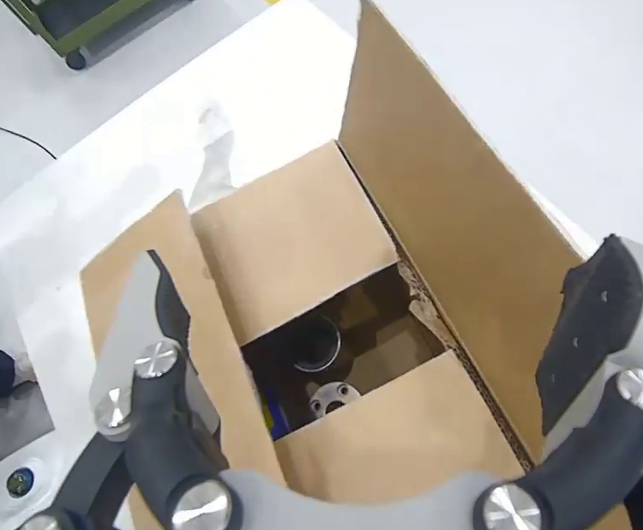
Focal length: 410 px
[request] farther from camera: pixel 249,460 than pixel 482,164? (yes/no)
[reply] Yes
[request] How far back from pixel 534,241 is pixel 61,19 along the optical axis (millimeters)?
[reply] Looks like 1311 mm.
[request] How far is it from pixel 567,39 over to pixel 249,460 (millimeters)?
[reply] About 1537 mm.
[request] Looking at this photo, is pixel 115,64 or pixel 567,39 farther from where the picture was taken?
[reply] Pixel 115,64 is deeper.
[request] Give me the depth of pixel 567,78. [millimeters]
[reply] Depth: 1154 mm.
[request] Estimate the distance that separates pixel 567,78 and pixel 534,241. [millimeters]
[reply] Around 1323 mm, point to point.
